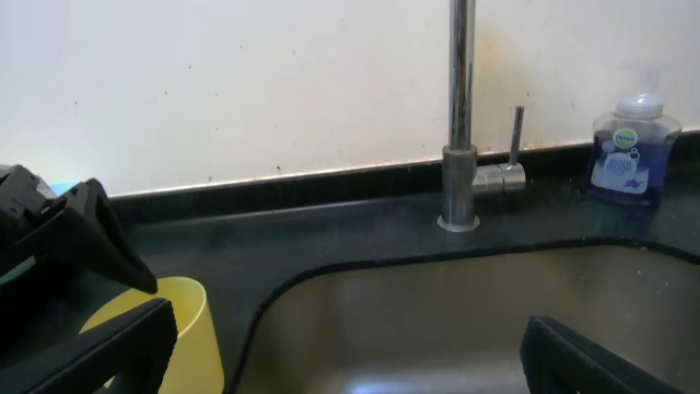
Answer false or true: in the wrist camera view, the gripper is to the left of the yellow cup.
false

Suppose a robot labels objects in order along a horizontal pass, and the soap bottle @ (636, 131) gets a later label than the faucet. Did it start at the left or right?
left

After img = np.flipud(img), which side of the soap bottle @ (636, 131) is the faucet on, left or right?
left

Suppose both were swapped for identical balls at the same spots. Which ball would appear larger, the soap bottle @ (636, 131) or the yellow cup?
the yellow cup

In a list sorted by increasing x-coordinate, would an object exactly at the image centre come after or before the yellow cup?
after

